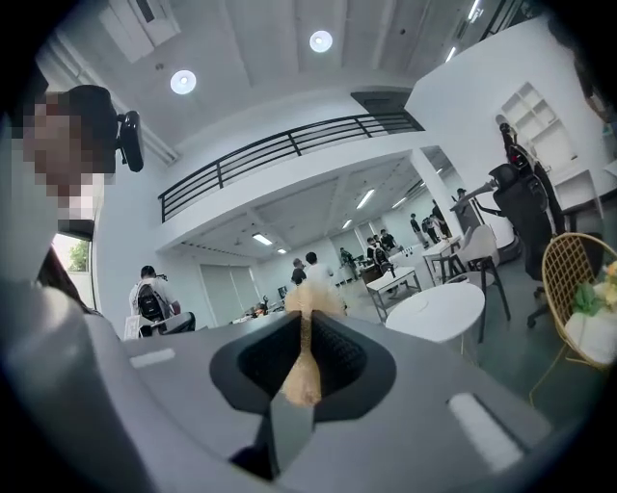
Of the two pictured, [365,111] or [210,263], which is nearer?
[365,111]

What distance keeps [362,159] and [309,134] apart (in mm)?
1226

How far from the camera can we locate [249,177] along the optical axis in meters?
2.165

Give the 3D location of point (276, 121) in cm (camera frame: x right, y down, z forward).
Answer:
(-72.1, -269.0, 267.2)

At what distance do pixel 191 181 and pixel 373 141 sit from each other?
3730 millimetres

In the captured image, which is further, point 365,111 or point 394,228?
point 394,228

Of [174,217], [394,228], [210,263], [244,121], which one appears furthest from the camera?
[394,228]

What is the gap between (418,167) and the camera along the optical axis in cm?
237.0

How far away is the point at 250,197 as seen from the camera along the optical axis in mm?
2117

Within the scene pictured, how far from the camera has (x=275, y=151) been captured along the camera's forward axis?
2499 mm

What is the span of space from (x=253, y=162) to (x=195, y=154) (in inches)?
63.18

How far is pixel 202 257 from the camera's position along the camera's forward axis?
11.601 ft

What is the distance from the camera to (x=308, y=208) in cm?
384.4

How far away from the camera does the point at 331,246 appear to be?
6.262 meters

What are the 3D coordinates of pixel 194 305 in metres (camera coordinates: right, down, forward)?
(-2.517, 1.410, 2.575)

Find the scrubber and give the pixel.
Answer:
(308, 333)

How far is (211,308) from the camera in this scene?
3040mm

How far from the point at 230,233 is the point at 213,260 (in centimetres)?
128.6
